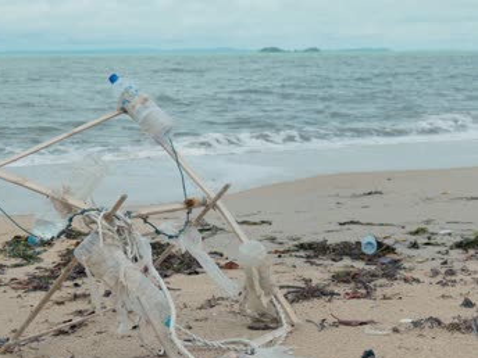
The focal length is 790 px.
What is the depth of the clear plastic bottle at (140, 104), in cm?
361.5
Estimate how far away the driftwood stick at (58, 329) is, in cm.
372.3
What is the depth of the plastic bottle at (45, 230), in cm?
315.0
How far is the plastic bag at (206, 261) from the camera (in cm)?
352.5
